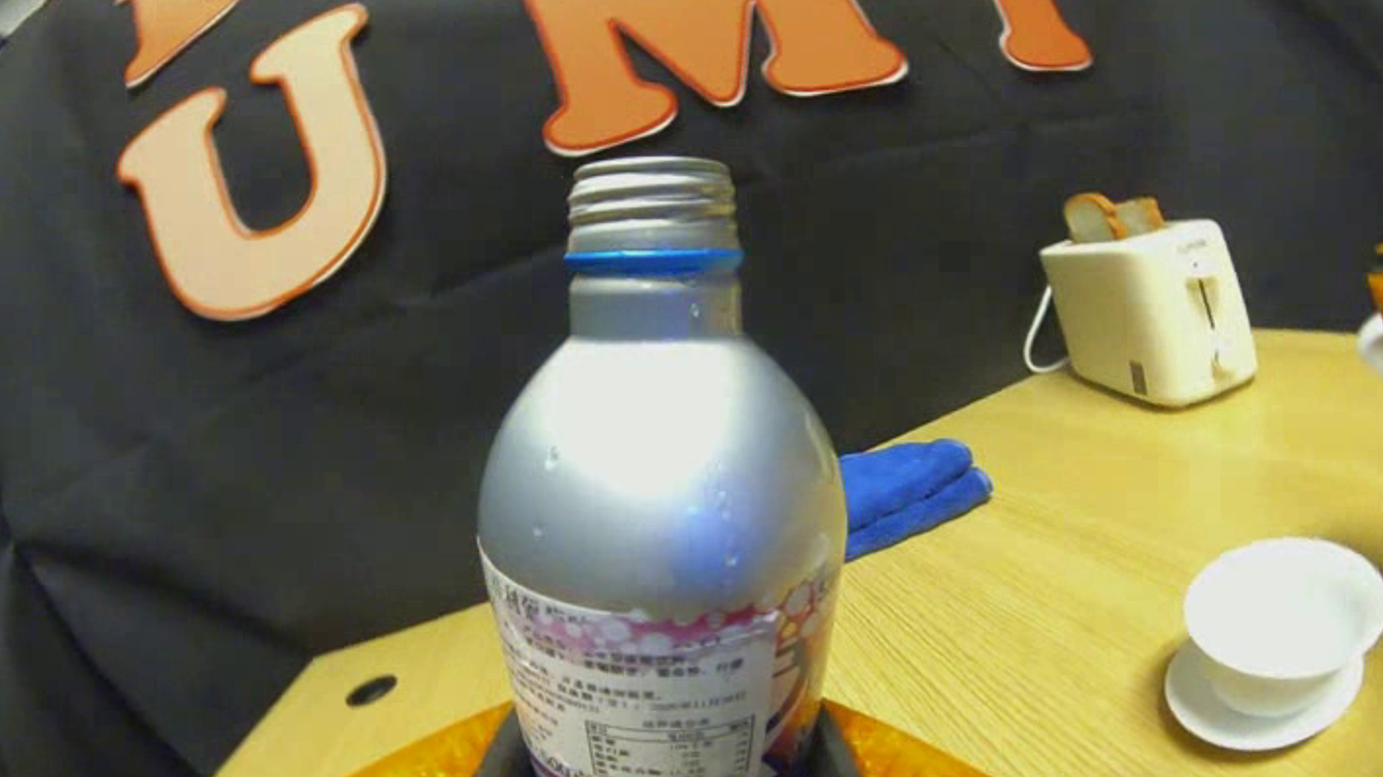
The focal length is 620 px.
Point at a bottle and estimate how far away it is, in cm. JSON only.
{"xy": [662, 519], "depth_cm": 8.3}
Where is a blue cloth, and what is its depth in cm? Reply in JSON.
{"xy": [914, 486], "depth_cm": 42.8}
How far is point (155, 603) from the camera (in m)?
0.506
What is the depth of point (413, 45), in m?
0.425
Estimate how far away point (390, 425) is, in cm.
53.6
